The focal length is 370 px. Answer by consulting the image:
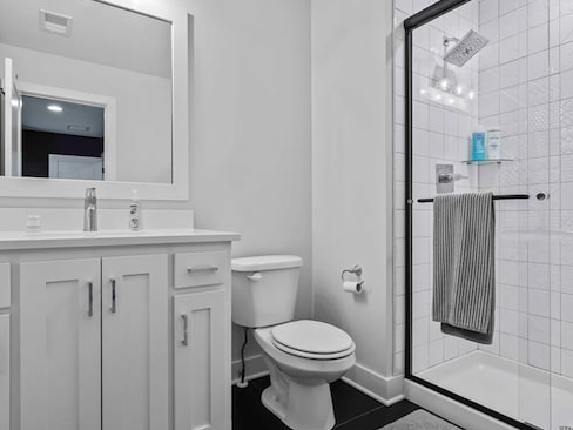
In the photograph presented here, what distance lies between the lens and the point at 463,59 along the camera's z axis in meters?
2.03

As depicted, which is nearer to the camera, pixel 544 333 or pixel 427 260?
pixel 544 333

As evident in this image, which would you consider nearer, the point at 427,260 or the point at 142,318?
the point at 142,318

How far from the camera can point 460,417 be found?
178 centimetres

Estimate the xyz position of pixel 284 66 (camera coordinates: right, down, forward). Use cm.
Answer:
(-1, -95, 234)

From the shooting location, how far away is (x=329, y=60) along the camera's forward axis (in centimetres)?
233

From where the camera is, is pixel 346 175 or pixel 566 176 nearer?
pixel 566 176

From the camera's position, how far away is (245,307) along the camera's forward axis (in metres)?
1.94

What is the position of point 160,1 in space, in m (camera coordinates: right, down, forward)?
(-0.66, -1.11, 1.87)

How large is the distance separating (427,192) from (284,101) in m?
1.02

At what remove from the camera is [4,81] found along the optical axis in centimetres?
153

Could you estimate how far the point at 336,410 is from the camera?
6.23 feet

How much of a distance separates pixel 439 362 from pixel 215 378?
4.21 ft

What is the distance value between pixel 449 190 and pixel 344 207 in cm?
57

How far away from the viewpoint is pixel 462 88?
2.06 m

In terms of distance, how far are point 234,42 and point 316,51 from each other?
589 millimetres

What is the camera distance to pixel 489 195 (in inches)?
66.1

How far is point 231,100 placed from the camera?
6.96 ft

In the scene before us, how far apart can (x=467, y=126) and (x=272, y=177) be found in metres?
1.12

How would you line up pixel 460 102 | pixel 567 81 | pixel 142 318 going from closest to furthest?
pixel 142 318
pixel 567 81
pixel 460 102

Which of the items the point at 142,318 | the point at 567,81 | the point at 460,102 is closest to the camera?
the point at 142,318

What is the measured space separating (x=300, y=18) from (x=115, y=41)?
120 cm

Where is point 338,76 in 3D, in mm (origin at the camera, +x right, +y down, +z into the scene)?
(316, -846, 2265)
